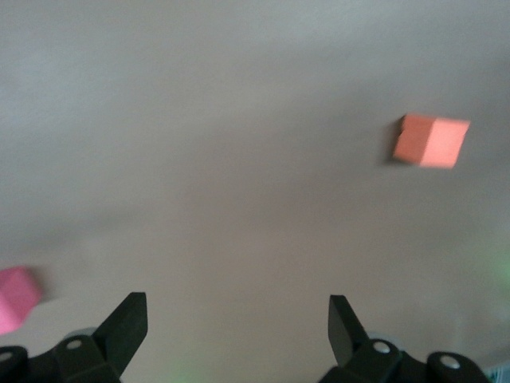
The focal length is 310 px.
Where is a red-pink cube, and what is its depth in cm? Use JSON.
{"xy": [20, 293], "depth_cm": 41.7}
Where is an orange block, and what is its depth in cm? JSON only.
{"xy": [429, 143], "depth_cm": 41.6}
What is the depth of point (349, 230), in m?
0.52
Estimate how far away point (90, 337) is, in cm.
10.9
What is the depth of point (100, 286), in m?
0.46
